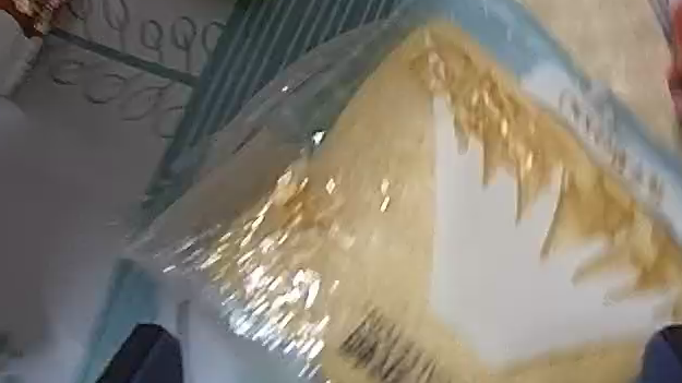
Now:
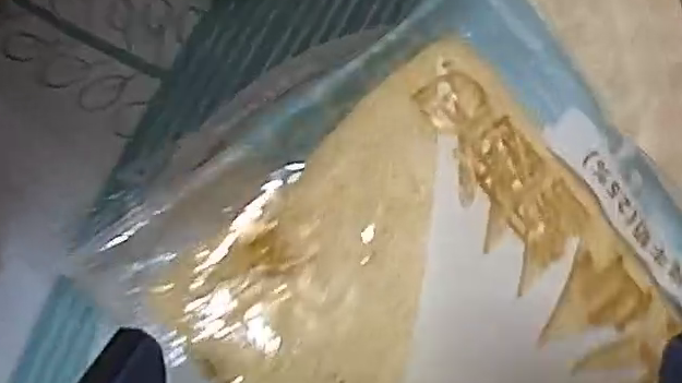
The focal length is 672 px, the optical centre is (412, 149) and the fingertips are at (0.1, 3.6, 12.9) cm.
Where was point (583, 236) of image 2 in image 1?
[566, 165]
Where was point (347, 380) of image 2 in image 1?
[380, 307]
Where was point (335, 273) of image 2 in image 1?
[360, 220]
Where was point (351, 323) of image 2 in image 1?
[379, 260]
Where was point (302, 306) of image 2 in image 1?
[335, 250]
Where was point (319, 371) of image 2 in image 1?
[355, 303]
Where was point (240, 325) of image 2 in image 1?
[285, 272]
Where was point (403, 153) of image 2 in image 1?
[406, 115]
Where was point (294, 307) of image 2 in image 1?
[329, 252]
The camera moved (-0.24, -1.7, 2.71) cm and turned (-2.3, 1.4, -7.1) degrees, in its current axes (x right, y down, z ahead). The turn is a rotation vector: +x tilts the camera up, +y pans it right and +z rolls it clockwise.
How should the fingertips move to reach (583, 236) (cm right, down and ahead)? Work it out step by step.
Same point in image 1: (566, 165)
Lens distortion: small
Without the rotation = (566, 165) rotated by (2.3, -1.4, 7.1) degrees = (547, 156)
Shift in y = 156 - 236 = -80 px
Pixels from centre = 156 - 149 = 7 px
Depth = (focal length * move down - pixels from centre * move ahead) / shift = (672 * (-1.7) - 7 * 2.71) / (-80) = (-1142.4 - 18.97) / (-80) = -1161.37 / (-80) = 14.5 cm
Right of the camera = (x - centre x) * depth / focal length = (583 - 412) * 14.5 / 672 = 3.7 cm
Down from the camera = (y - centre y) * depth / focal length = (236 - 149) * 14.5 / 672 = 1.9 cm
From the fingertips = (right, down, depth) - fingertips = (3.7, 1.9, 14.5) - (0.1, 3.6, 12.9) = (3.6, -1.7, 1.6) cm
Between the fingers? no
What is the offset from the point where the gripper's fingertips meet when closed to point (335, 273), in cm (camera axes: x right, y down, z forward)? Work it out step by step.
Same point in image 1: (360, 220)
Lens distortion: small
Without the rotation = (360, 220) rotated by (2.3, -1.4, 7.1) degrees = (337, 185)
Shift in y = 185 - 273 = -88 px
Pixels from centre = 185 - 149 = 36 px
Depth = (focal length * move down - pixels from centre * move ahead) / shift = (672 * (-1.7) - 36 * 2.71) / (-88) = (-1142.4 - 97.56) / (-88) = -1239.96 / (-88) = 14.1 cm
Right of the camera = (x - centre x) * depth / focal length = (335 - 412) * 14.1 / 672 = -1.6 cm
Down from the camera = (y - centre y) * depth / focal length = (273 - 149) * 14.1 / 672 = 2.6 cm
From the fingertips = (right, down, depth) - fingertips = (-1.6, 2.6, 14.1) - (0.1, 3.6, 12.9) = (-1.7, -1.0, 1.2) cm
Between the fingers? maybe
